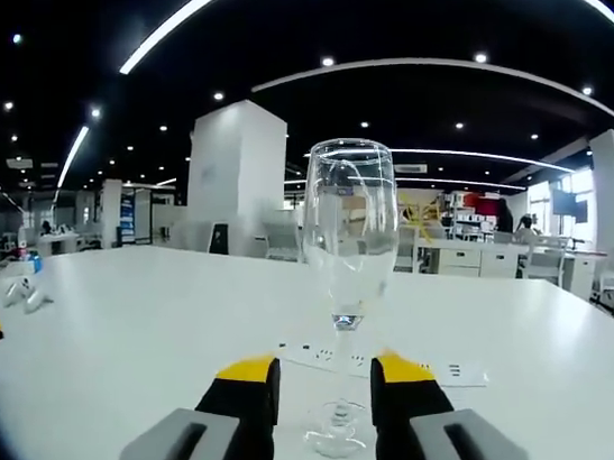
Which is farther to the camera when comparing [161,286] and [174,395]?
[161,286]

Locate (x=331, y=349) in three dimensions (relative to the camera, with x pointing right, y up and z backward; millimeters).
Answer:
(33, -168, -303)

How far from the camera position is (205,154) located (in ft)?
8.98

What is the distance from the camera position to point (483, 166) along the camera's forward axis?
172.09 inches

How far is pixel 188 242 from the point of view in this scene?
1.55 m

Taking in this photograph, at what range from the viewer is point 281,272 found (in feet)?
2.59

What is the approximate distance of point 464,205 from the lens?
467.5 cm

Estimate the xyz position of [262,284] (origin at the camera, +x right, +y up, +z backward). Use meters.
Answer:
(-0.125, -0.149, -0.635)

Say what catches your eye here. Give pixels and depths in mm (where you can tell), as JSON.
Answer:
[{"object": "flat white socket strip", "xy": [466, 377], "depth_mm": 196}, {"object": "glass", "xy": [348, 228]}]

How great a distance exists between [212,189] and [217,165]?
0.963 ft

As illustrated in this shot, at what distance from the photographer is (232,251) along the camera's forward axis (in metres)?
2.73

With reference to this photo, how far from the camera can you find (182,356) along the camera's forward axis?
259 millimetres

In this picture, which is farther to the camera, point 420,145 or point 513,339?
point 420,145

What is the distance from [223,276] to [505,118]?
13.951 ft

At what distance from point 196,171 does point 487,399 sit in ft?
10.64

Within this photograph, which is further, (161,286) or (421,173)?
(421,173)

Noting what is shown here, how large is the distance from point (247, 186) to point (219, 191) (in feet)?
1.14

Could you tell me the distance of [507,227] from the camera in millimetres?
3101
